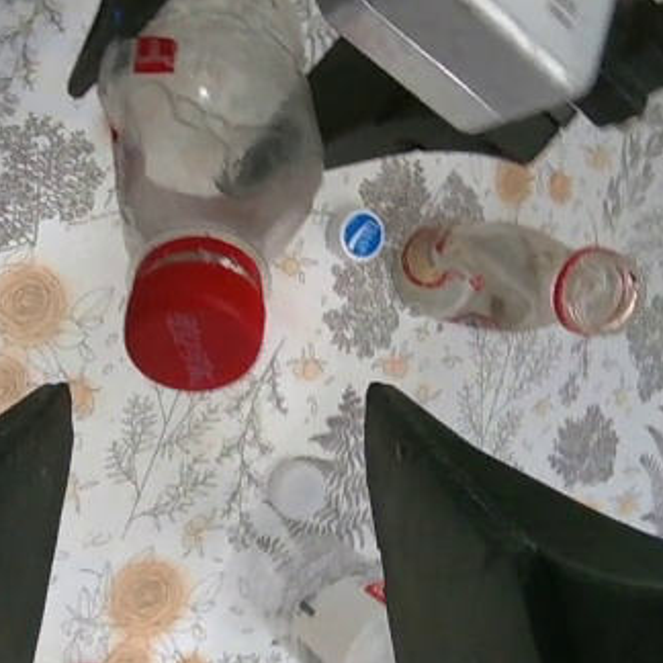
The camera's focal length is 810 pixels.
A robot computes the horizontal offset from the red cap at (x=193, y=312) to the open bottle at (x=336, y=616) in image pixels, with x increasing rightward. Is that offset negative or positive?
Answer:
positive
Hooking the red cap at (x=193, y=312) and towing it leftward across the picture would take it which way, away from the centre or toward the centre?
Answer:
away from the centre
